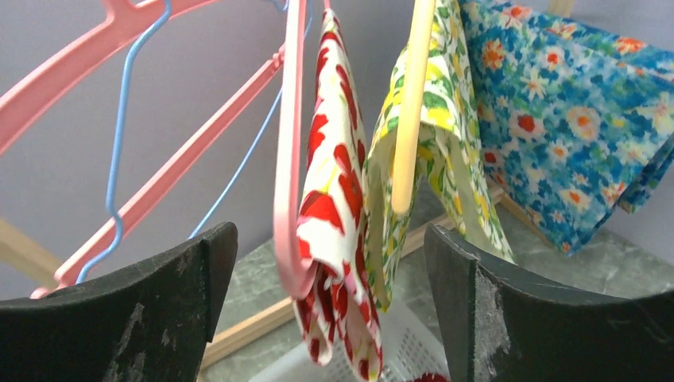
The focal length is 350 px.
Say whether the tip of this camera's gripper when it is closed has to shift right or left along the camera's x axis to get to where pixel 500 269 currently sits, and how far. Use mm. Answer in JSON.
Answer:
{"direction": "right", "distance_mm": 48}

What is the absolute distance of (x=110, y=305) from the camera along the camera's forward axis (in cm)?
7.0

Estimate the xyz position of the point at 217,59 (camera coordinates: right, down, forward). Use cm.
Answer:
(-16.6, -17.1, 45.2)

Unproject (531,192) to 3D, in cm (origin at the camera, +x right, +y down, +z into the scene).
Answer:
(25.8, 0.4, 47.0)

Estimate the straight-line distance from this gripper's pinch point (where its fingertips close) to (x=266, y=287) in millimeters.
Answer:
484

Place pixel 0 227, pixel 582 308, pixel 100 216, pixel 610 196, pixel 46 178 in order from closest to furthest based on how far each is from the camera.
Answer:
1. pixel 582 308
2. pixel 0 227
3. pixel 610 196
4. pixel 46 178
5. pixel 100 216

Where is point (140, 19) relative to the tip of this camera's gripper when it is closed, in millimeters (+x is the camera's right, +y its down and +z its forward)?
(-125, -128, 71)

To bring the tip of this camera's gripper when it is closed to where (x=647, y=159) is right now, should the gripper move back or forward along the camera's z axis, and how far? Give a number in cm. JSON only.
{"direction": "forward", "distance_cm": 16.6}

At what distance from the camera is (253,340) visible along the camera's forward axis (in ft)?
1.74

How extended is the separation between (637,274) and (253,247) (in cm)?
64.1

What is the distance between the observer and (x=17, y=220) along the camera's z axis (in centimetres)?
40.9

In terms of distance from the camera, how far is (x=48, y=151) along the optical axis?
0.39 metres

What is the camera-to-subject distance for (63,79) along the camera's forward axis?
0.18 meters

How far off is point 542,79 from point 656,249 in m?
0.37

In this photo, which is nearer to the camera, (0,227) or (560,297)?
(560,297)

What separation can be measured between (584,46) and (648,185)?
16.9 centimetres

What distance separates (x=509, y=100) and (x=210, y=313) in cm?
44.4

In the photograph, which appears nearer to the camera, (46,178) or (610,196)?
(610,196)

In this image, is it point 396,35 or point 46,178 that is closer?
point 46,178

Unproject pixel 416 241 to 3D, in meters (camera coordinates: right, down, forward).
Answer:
(0.129, 0.091, 0.604)

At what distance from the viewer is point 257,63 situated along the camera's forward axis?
48.9 centimetres

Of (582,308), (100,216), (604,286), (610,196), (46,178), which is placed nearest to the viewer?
(582,308)

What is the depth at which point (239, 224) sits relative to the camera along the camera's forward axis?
622 millimetres

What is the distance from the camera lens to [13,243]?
0.26m

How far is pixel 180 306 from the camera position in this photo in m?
0.10

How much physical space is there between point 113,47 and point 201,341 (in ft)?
0.63

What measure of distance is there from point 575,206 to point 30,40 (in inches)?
24.11
